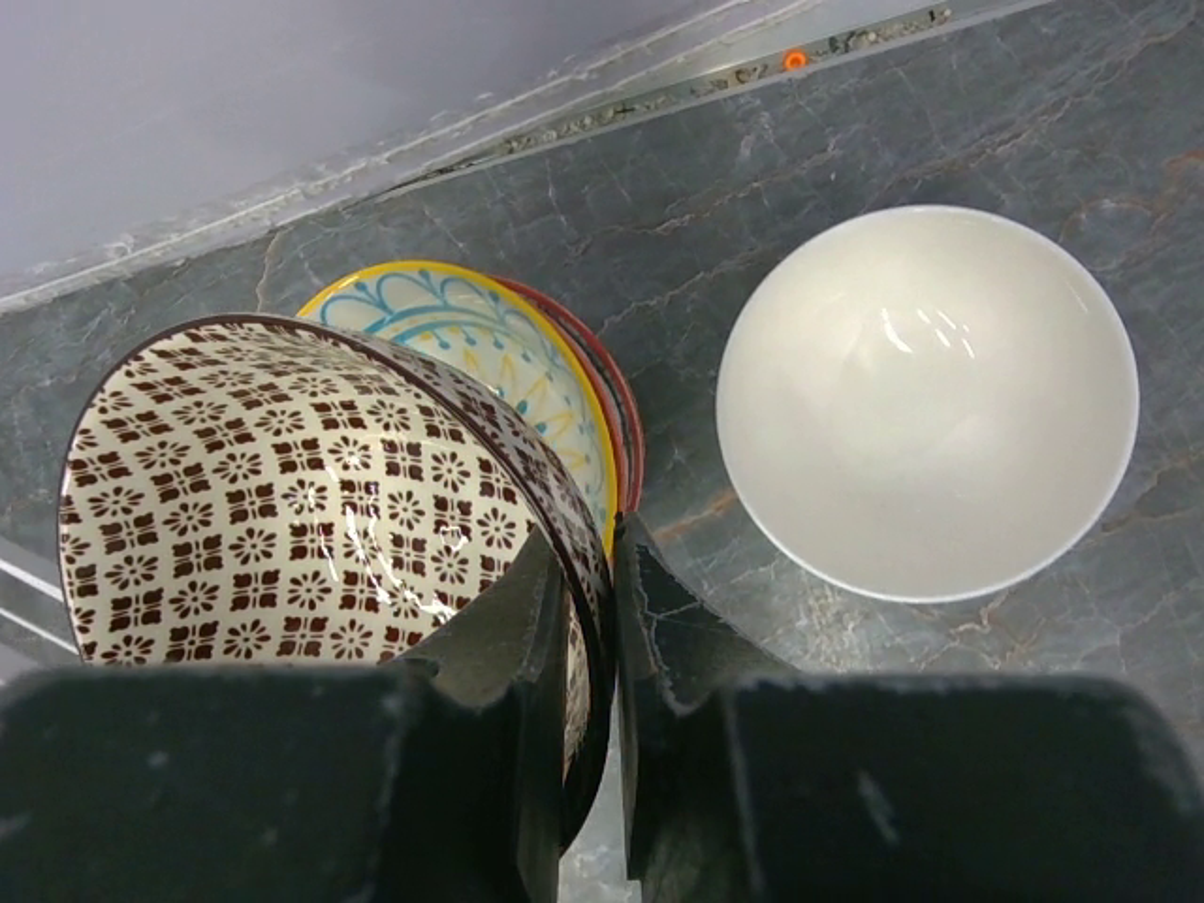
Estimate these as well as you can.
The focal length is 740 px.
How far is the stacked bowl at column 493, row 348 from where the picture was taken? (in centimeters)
Roughly 19.1 centimeters.
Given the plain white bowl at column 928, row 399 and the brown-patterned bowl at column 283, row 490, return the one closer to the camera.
The brown-patterned bowl.
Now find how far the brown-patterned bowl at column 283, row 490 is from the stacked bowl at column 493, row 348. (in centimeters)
Roughly 6.2 centimeters.
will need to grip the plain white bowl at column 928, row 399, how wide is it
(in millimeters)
Roughly 117 millimeters.
